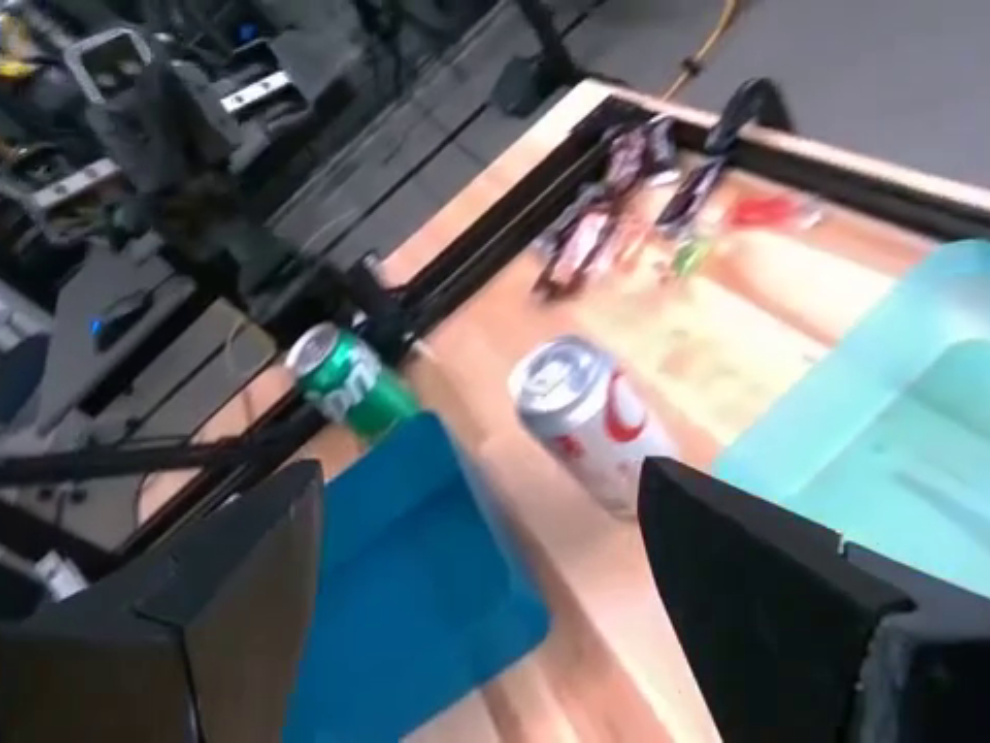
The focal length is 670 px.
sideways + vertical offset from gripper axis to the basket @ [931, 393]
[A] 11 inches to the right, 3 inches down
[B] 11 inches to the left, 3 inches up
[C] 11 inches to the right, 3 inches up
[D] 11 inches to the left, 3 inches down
A
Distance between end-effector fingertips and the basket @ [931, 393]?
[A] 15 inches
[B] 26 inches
A
